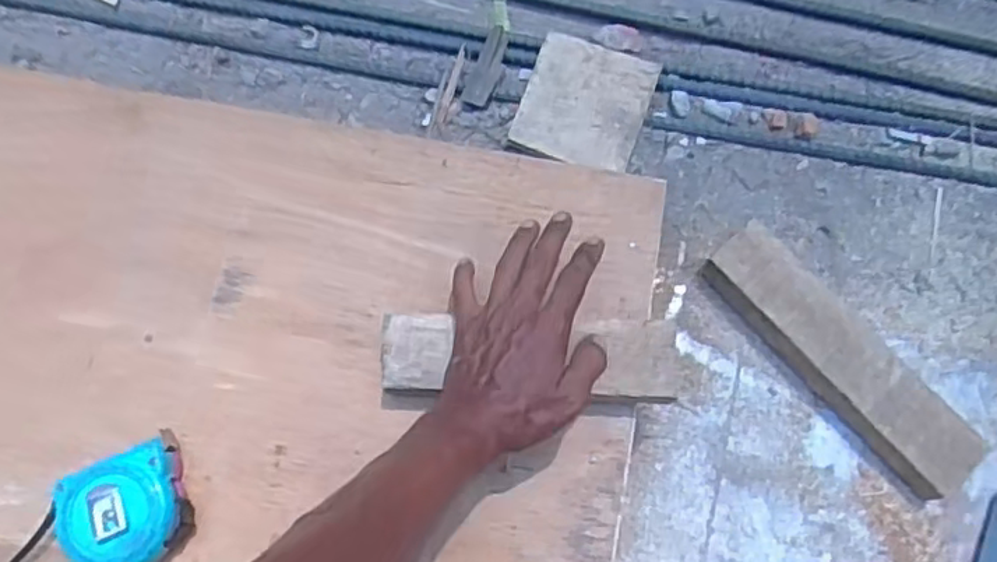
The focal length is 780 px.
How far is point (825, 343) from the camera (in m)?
0.602
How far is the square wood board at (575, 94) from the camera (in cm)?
68.5
